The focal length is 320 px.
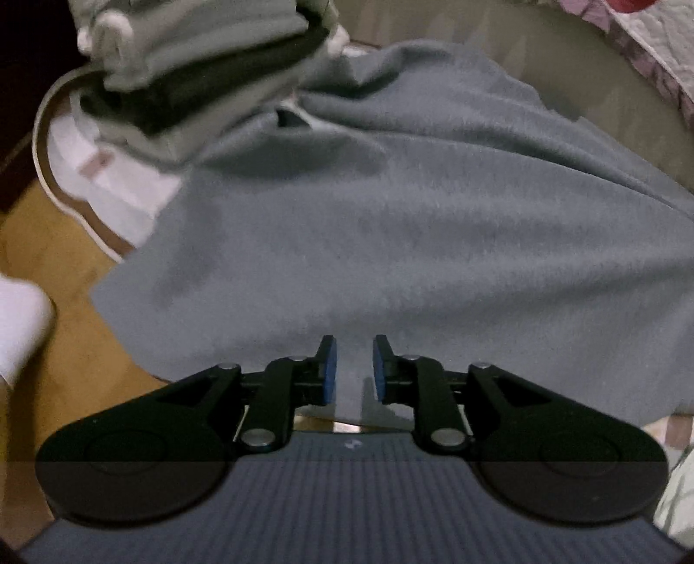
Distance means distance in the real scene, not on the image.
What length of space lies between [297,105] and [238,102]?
9.1cm

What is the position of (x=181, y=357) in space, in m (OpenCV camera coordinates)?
(-0.134, 0.060, 0.221)

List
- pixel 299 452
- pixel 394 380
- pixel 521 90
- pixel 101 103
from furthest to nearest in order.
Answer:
1. pixel 521 90
2. pixel 101 103
3. pixel 394 380
4. pixel 299 452

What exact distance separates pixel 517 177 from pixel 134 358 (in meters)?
0.405

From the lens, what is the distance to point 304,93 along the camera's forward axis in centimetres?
38.1

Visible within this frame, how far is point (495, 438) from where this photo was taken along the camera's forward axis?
0.191ft

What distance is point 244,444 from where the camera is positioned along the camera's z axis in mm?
60

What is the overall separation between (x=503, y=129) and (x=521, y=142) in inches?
1.03

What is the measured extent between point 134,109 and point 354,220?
1.001 feet

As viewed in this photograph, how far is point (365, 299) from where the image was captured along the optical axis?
0.805ft

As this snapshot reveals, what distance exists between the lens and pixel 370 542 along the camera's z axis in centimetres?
3.7

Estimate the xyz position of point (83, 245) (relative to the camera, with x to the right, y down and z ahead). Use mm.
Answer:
(-333, -42, 295)

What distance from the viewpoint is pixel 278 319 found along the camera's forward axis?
23.6 centimetres

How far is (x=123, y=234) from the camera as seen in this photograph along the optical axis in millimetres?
296

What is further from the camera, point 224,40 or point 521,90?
point 521,90

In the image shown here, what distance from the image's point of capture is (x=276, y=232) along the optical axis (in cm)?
27.1

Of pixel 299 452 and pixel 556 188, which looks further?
pixel 556 188
